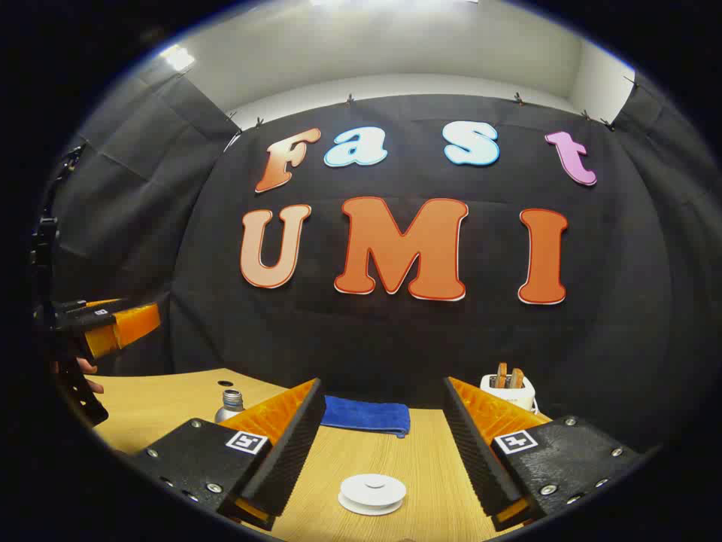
1. What depth would a depth sensor at the camera report for the spot at pixel (408, 235)? Round it.
63 centimetres.
2. Estimate how far from the lens the folded blue cloth is. Round it.
51 centimetres.
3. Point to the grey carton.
I'd need a view that shows the grey carton, and this one doesn't.
